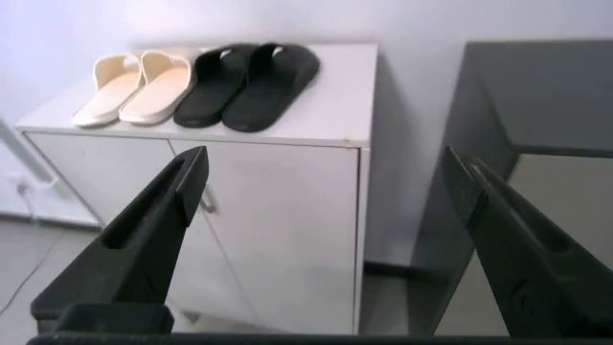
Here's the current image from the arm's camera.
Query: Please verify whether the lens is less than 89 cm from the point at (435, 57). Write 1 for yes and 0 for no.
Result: 1
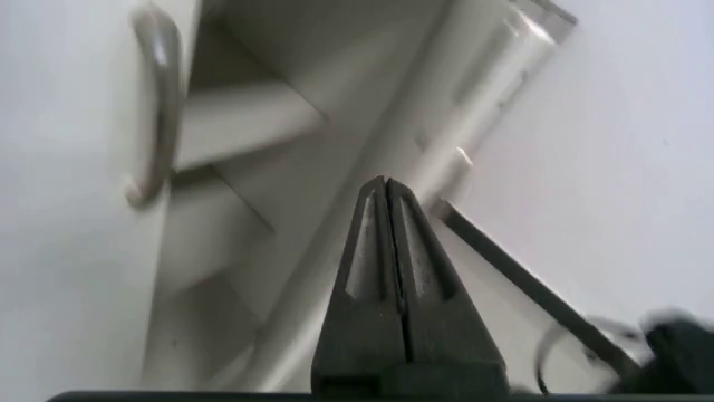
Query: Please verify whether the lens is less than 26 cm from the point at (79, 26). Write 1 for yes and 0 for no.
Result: 1
